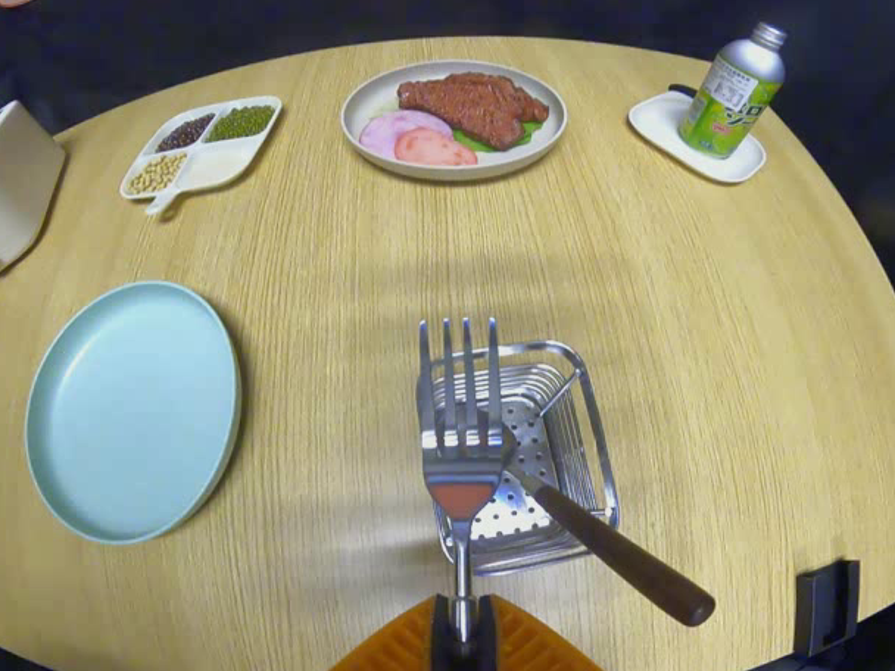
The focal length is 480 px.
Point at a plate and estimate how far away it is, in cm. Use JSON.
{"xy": [130, 430], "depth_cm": 29.4}
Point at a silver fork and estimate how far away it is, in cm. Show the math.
Location: (476, 464)
Endpoints: (426, 482), (499, 477)
Apparent size = sqrt((499 - 426)^2 + (482 - 477)^2) = 73 px
Actual size ≈ 2.2 cm
Distance from the camera = focal length * actual size / apparent size = 480 * 2.2 / 73 = 14.5 cm
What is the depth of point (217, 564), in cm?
27.9
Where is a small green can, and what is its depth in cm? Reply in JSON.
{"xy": [724, 106], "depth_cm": 32.0}
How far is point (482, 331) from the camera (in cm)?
32.1
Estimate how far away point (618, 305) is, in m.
0.330
